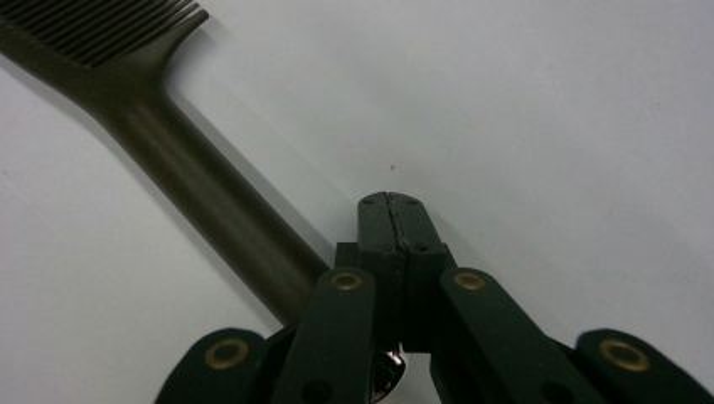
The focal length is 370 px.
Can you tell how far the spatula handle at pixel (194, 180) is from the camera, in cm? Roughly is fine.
8 cm.
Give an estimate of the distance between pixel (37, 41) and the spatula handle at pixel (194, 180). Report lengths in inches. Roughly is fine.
2 in.
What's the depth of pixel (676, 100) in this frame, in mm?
131 mm.
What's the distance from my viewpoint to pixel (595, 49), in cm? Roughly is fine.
13 cm.
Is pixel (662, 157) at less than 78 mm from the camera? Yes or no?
No.
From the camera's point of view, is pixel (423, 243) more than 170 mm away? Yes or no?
No.
